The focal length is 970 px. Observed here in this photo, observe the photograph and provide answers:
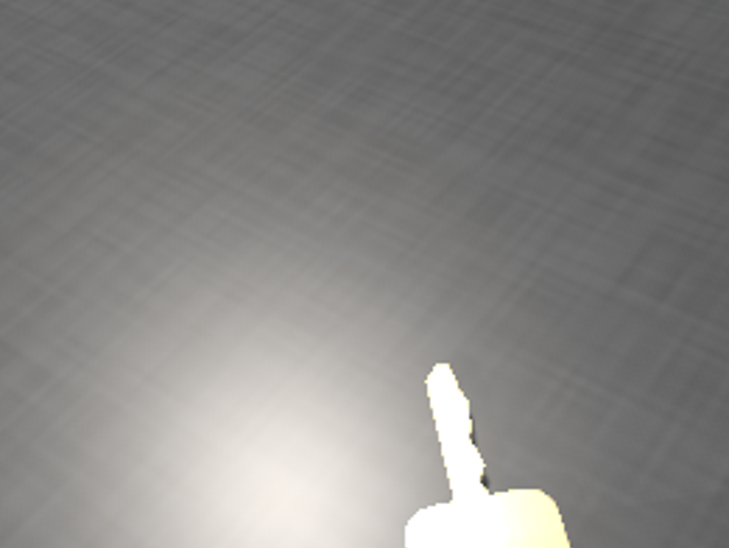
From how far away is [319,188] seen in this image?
0.643 ft

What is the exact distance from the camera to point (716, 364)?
15.6 centimetres

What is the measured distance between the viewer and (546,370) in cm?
15.9

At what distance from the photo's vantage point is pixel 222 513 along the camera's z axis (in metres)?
0.148

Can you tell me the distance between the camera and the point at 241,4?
0.808 feet

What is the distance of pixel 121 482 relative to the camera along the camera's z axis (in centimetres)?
15.4

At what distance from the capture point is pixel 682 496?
0.462ft
